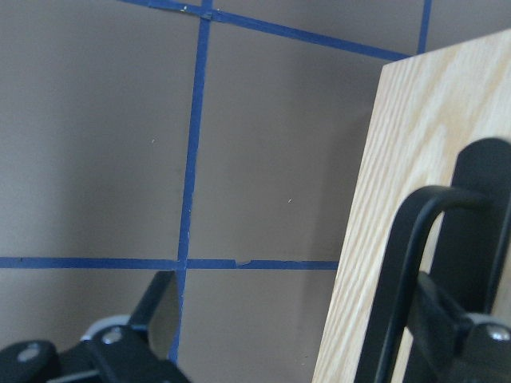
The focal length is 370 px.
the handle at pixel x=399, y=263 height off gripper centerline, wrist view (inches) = 0.7 up
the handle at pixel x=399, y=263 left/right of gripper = right
